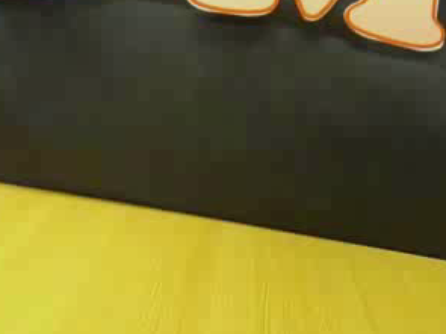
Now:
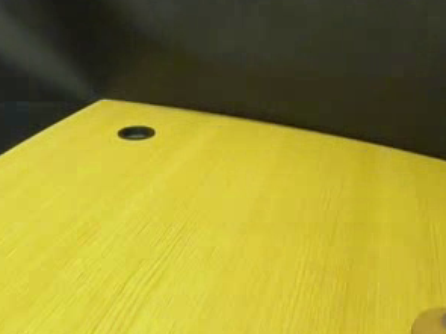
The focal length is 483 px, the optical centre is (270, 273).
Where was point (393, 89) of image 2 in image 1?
[233, 158]
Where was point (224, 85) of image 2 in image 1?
[56, 158]
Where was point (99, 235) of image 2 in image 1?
out of view
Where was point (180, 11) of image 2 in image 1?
[12, 77]
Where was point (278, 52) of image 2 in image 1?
[110, 121]
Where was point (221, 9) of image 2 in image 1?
[52, 75]
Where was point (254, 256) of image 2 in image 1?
out of view
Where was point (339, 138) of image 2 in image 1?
[177, 211]
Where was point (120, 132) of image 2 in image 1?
out of view
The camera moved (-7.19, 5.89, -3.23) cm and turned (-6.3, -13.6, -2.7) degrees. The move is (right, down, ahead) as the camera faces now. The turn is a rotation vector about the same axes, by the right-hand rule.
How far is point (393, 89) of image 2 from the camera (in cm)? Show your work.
Match in image 1: (233, 158)
Lens distortion: too large to triangulate
Depth ≈ 65.6 cm
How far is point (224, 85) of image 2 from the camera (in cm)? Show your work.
Match in image 1: (56, 158)
Lens distortion: too large to triangulate
Depth ≈ 69.5 cm
